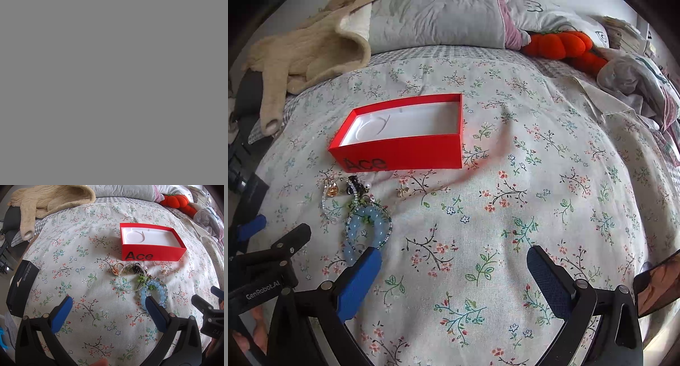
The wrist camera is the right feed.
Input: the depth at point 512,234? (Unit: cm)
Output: 17.6 centimetres
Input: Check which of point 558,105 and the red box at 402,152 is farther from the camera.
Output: point 558,105
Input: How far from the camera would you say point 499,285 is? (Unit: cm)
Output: 14.6 centimetres
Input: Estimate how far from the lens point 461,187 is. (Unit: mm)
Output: 192 millimetres
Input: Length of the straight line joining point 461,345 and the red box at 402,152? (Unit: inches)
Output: 8.3 inches
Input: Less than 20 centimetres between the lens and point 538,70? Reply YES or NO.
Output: NO
